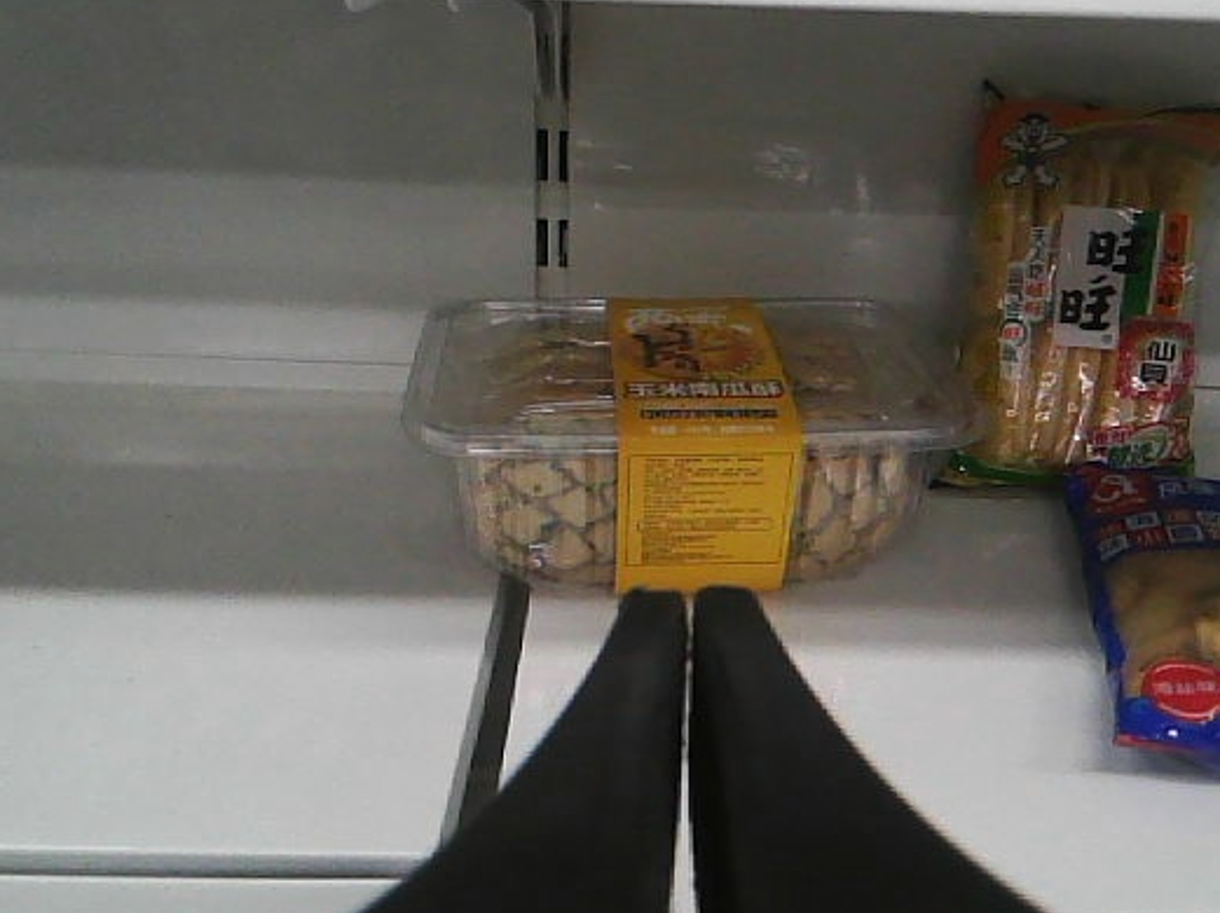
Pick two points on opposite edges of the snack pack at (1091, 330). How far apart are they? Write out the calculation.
Real span ≈ 17.7 cm
Edges: (1079, 462), (1112, 110)
Apparent span = √((1112 − 1079)² + (462 − 110)²) = 354 px
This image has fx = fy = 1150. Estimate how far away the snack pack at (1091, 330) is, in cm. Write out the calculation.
Depth = focal length × real span ÷ apparent span = 1150 × 17.7 ÷ 354 = 57.5 cm
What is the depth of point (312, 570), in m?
0.516
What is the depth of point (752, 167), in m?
0.622
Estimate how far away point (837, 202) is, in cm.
62.9
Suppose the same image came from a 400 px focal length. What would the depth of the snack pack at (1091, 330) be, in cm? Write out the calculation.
Depth = focal length × real span ÷ apparent span = 400 × 17.7 ÷ 354 = 20.0 cm
